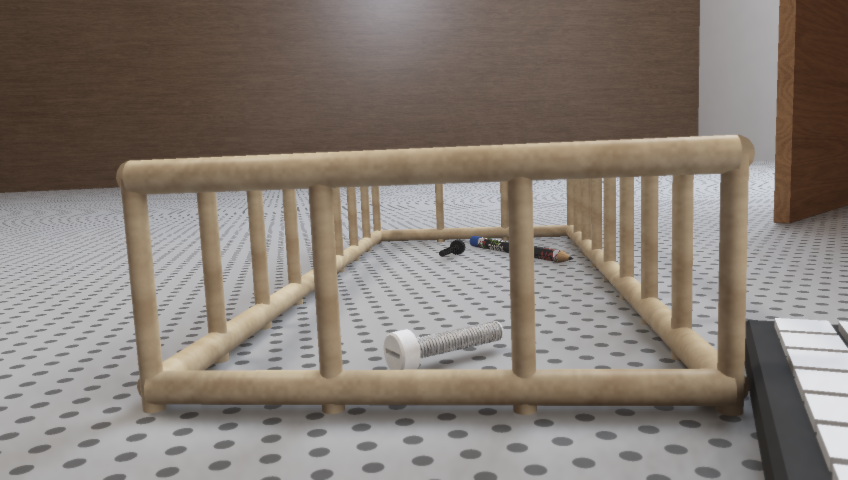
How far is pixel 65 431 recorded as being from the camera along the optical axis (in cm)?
19.4

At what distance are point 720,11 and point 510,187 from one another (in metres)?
3.844

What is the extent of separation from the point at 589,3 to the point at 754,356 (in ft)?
11.967

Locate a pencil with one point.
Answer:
(504, 248)

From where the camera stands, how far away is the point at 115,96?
306.2 cm

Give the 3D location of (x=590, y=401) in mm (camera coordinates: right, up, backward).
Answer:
(49, -47, -188)

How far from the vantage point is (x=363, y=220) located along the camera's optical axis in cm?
54.9

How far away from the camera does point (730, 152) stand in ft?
0.573

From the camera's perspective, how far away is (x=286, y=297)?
327mm

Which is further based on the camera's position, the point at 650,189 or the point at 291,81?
the point at 291,81

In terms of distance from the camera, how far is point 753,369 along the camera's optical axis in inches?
7.37

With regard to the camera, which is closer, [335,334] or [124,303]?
[335,334]

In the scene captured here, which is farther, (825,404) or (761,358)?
(761,358)

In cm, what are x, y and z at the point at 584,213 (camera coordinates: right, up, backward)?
(11.9, 2.0, -47.9)

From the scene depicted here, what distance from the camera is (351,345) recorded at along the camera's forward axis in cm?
27.2

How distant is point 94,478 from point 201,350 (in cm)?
7.4

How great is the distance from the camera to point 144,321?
20.2 centimetres

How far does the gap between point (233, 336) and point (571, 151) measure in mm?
156
